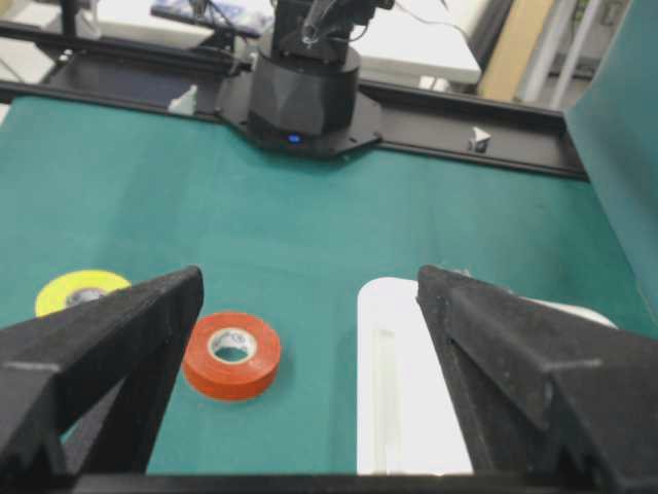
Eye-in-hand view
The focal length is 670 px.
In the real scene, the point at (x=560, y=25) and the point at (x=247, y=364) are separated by 2463 mm, point to point.
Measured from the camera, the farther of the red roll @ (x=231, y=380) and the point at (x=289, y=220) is the point at (x=289, y=220).
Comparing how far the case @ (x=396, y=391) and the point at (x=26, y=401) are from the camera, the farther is the case @ (x=396, y=391).
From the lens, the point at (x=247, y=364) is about 471 mm away.
